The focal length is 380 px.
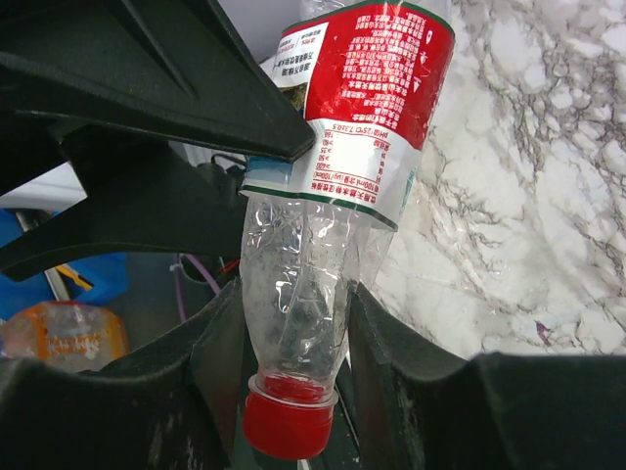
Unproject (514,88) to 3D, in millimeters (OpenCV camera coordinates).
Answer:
(245, -185, 471)

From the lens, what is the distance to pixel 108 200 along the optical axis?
18.8cm

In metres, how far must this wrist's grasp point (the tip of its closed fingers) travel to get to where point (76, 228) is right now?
0.113

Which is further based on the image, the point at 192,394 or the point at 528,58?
the point at 528,58

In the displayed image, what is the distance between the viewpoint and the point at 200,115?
0.105 metres

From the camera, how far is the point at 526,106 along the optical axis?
46.1cm

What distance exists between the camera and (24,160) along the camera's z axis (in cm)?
16.4

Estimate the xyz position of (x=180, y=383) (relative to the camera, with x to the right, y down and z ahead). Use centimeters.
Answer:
(-2.3, 2.4, 6.4)

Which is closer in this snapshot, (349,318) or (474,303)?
(349,318)

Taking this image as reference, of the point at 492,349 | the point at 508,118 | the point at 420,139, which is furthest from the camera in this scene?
the point at 508,118

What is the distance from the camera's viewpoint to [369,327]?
0.094m

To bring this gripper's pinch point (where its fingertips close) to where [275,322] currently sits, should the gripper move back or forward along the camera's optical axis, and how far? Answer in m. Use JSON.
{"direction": "back", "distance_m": 0.025}

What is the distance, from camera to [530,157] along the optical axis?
445mm

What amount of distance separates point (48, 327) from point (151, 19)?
507mm

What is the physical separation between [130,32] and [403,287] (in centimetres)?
40.1

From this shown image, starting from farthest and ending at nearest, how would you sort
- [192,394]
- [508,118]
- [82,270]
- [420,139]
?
[82,270] → [508,118] → [420,139] → [192,394]

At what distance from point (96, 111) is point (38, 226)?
0.108m

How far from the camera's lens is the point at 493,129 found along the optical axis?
0.467m

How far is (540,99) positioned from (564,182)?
11.0 centimetres

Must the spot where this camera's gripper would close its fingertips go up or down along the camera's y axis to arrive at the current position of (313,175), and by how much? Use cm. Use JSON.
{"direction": "up", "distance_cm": 3.8}

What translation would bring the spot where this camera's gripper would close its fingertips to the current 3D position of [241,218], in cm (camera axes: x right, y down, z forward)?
(-3.4, -3.0, 5.4)

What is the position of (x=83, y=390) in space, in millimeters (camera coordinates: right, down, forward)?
(-26, 17, 42)

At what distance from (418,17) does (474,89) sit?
42.9 centimetres

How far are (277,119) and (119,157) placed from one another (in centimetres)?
11.1

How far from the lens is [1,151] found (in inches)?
6.12

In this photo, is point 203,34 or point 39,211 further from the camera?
point 39,211

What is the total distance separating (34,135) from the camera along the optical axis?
157 mm
